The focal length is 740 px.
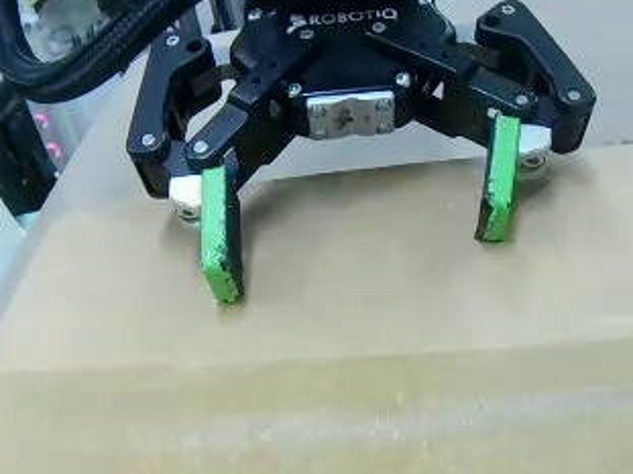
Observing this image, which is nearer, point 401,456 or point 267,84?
point 401,456

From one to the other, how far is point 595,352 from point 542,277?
0.036 m

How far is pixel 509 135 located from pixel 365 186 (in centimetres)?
6.5

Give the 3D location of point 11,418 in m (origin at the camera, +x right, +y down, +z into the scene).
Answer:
(-0.091, 0.049, 0.199)

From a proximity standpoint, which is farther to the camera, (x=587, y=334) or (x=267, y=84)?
(x=267, y=84)

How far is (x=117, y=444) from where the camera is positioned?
0.183 meters

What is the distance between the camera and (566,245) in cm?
23.1

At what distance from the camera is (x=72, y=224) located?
28.7 centimetres

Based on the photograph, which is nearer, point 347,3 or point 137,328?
point 137,328

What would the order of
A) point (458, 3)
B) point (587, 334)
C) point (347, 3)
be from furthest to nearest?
point (458, 3), point (347, 3), point (587, 334)

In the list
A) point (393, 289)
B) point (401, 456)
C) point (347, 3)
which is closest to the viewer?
point (401, 456)

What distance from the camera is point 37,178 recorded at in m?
1.903

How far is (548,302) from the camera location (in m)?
0.209

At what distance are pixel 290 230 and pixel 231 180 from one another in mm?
35

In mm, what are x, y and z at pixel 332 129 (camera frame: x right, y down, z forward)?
(5, -39, 266)

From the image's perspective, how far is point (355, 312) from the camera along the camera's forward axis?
222 millimetres

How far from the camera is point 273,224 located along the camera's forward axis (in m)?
0.272

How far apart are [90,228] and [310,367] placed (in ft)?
0.422

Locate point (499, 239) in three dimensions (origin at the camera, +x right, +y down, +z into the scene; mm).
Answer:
(60, 0, 236)

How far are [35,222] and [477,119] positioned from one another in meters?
0.383

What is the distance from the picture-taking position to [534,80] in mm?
259

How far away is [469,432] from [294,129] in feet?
0.472

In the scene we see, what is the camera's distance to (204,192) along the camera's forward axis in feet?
0.780
